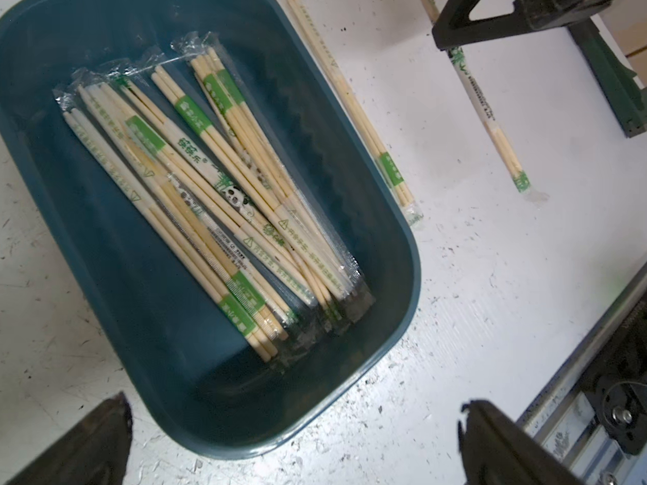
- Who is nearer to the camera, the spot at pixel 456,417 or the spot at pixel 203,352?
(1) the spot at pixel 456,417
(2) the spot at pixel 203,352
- (2)
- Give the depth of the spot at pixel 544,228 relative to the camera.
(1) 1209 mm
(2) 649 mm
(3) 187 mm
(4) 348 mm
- (4)
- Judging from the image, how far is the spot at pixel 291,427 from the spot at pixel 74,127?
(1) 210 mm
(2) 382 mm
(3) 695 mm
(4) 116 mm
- (1)
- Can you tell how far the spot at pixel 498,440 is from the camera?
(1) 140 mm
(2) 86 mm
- (2)
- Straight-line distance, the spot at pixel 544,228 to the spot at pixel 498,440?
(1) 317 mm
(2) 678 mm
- (1)
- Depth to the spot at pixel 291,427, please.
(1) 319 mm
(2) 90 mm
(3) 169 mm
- (3)
